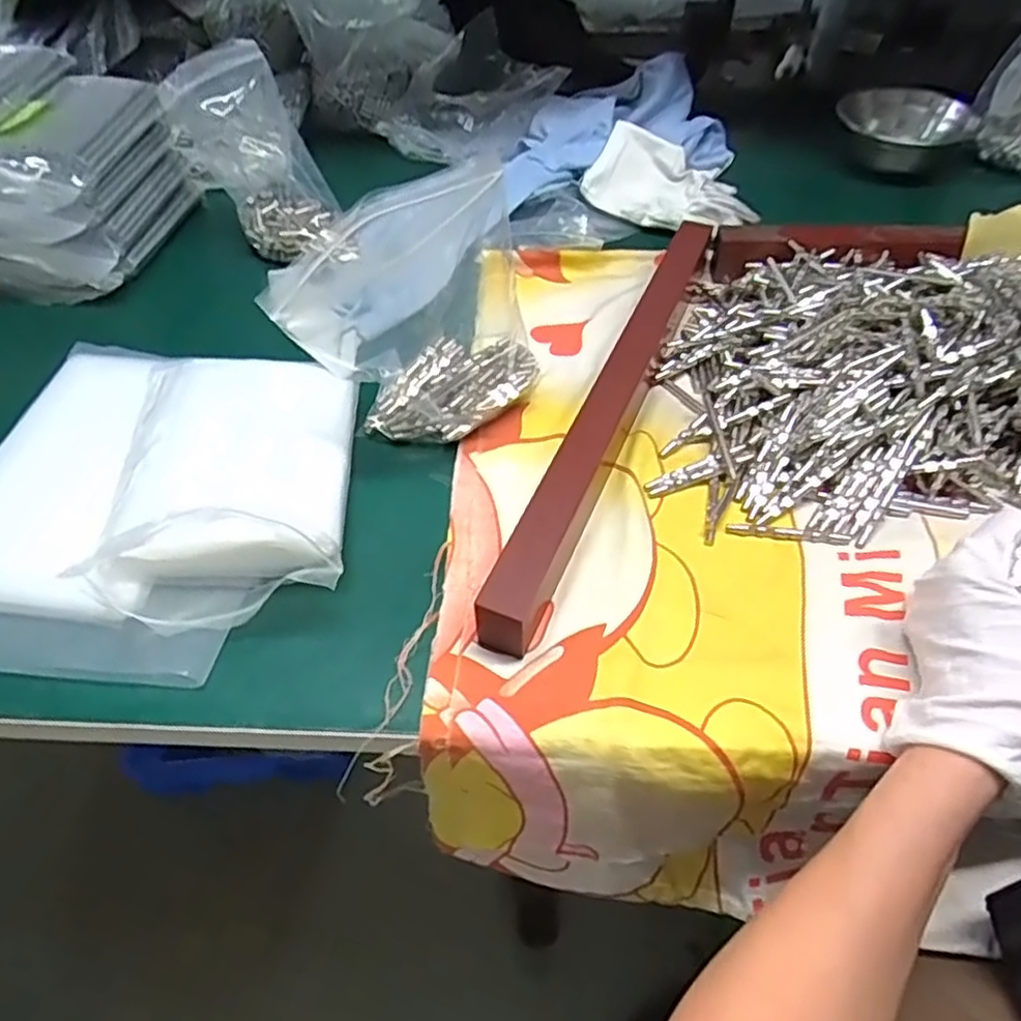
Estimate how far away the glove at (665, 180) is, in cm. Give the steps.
Opposite edges: (603, 147), (758, 221)
Actual size ≈ 15.8 cm
Size in the image = √((758 - 603)² + (221 - 147)²) = 172 px
Focal length ≈ 720 px
Distance = focal length × actual size / size in the image = 720 × 15.8 / 172 = 66.1 cm
